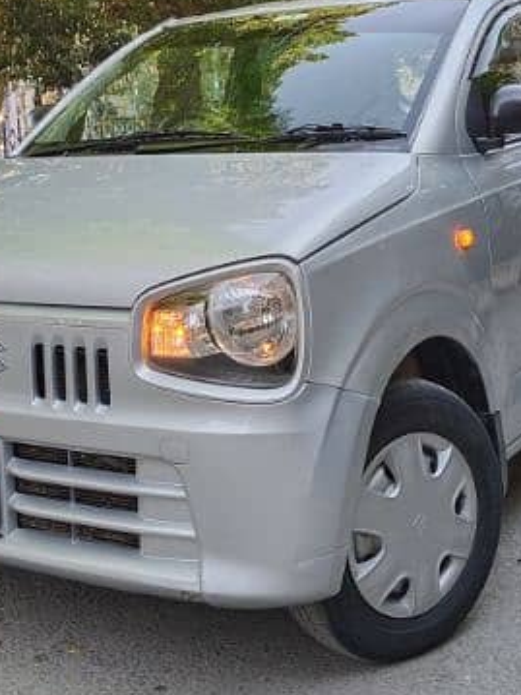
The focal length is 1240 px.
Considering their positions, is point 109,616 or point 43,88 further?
point 43,88

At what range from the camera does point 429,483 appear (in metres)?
3.18

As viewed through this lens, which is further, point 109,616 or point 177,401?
point 109,616

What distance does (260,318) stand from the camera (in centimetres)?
277

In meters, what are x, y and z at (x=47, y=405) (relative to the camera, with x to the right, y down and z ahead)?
(-0.49, 0.13, 2.88)

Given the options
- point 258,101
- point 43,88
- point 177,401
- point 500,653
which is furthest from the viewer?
point 43,88

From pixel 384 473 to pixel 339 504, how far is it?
27 cm

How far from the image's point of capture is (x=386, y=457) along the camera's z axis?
9.97 ft

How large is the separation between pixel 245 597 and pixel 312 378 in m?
0.49

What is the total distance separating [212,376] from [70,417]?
0.35 meters

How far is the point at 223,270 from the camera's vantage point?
2740 mm

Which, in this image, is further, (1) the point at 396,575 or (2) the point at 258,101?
(2) the point at 258,101

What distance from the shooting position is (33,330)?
113 inches

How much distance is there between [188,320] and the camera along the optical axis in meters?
2.77

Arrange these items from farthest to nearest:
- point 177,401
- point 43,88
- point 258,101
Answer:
point 43,88, point 258,101, point 177,401

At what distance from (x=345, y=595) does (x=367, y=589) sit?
0.25 ft

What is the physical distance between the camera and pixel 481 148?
11.9 ft

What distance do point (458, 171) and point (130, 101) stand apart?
1340mm

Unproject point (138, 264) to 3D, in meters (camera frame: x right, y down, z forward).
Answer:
(-0.28, -0.19, 2.81)

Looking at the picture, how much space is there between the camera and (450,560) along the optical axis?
3281mm

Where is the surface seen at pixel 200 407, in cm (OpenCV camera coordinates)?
(-13, 13, 274)

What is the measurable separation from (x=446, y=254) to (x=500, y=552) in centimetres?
109

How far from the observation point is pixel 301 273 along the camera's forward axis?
2.75 m
